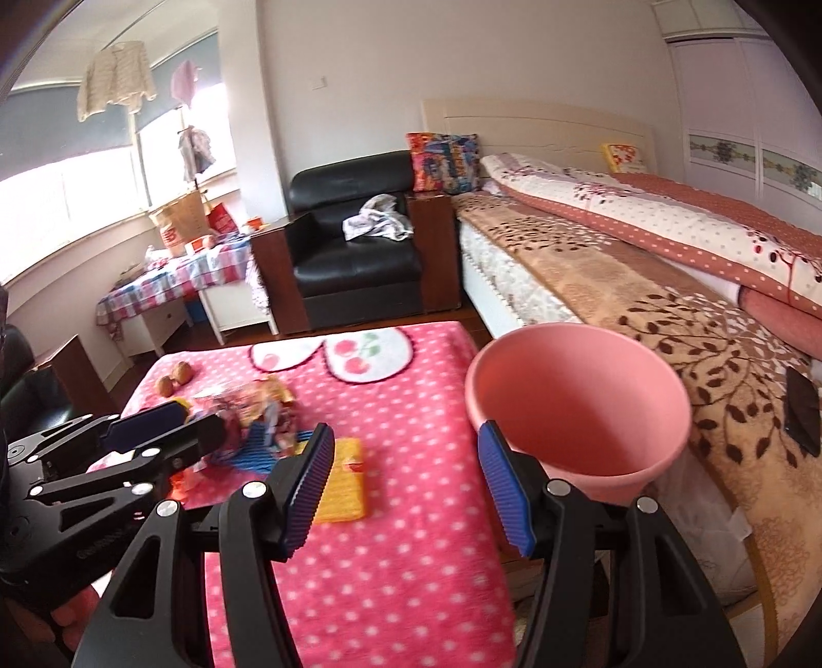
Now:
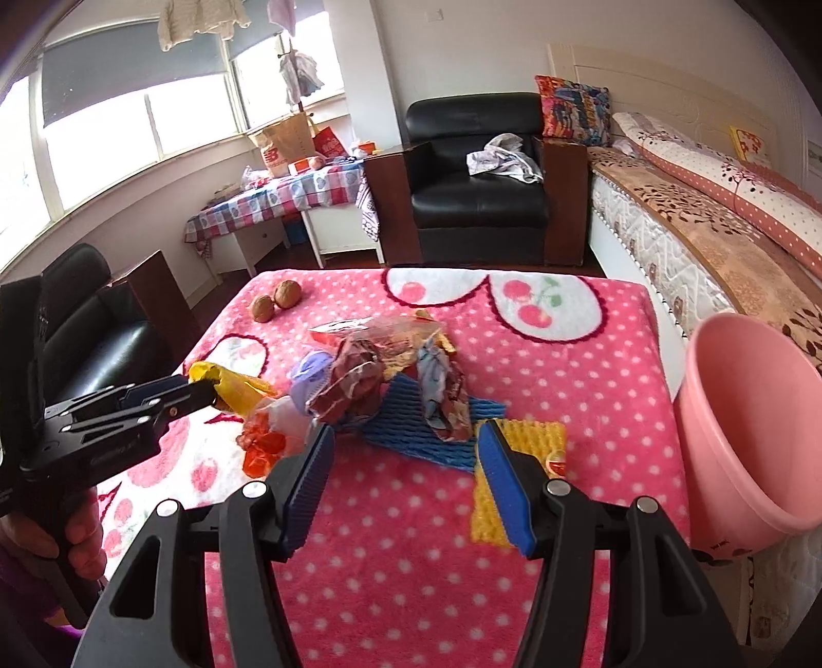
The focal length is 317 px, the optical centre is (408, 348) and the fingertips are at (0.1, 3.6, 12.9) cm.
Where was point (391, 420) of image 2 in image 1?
[250, 452]
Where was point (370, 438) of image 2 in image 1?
[237, 465]
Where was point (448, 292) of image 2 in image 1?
[294, 358]
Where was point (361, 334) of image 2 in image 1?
[219, 396]
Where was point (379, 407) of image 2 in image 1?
[242, 445]
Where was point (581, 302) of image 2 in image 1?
[395, 347]
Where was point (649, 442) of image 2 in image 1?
[435, 442]
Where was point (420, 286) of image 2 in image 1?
[275, 356]
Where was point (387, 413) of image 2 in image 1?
[248, 448]
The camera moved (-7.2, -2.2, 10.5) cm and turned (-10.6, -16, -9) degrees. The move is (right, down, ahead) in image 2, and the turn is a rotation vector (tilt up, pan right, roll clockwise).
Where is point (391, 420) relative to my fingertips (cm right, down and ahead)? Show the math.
In image 1: (250, 452)
Lens distortion: too large to triangulate
Estimated depth: about 21.8 cm
Right of the camera = (x - centre x) * depth / focal length = (391 - 408) * 21.8 / 317 = -1.2 cm
Down from the camera = (y - centre y) * depth / focal length = (420 - 348) * 21.8 / 317 = 5.0 cm
From the fingertips = (right, down, depth) - fingertips = (-1.2, 5.0, 21.8) - (0.1, 3.6, 12.9) = (-1.3, 1.4, 8.9) cm
Would closing now pinch that exact spot? no
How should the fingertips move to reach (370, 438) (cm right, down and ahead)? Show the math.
In image 1: (237, 465)
Lens distortion: too large to triangulate
Estimated depth: about 21.0 cm
Right of the camera: about -2.6 cm
Down from the camera: about 6.1 cm
From the fingertips = (right, down, depth) - fingertips = (-2.6, 6.1, 21.0) - (0.1, 3.6, 12.9) = (-2.7, 2.5, 8.1) cm
Would closing now pinch that exact spot? no
